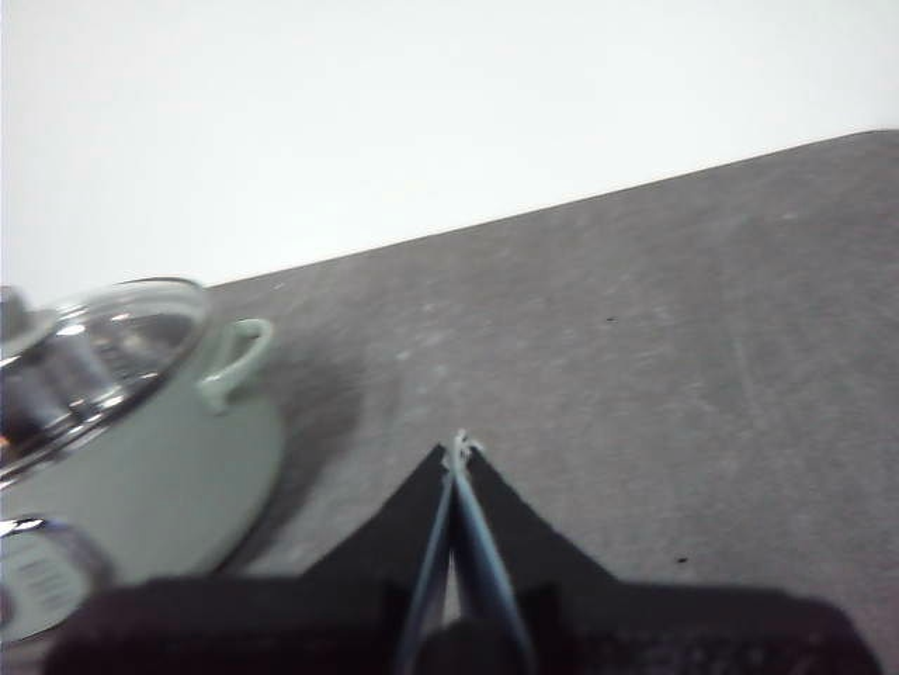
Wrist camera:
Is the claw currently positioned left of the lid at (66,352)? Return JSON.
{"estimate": false}
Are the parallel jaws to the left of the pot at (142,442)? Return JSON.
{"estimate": false}
